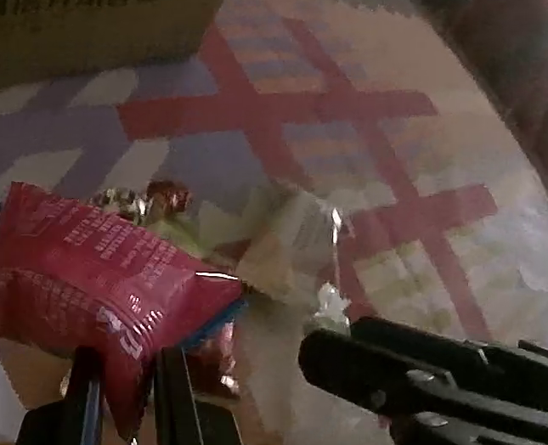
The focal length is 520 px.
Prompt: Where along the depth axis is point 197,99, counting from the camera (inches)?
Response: 11.1 inches

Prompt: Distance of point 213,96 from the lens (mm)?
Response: 289 millimeters

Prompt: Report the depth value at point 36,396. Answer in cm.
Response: 16.4 centimeters

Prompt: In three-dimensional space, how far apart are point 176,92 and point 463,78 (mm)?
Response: 315 millimeters

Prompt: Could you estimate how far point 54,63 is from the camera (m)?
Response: 0.231 meters

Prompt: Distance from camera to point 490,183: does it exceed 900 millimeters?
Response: no

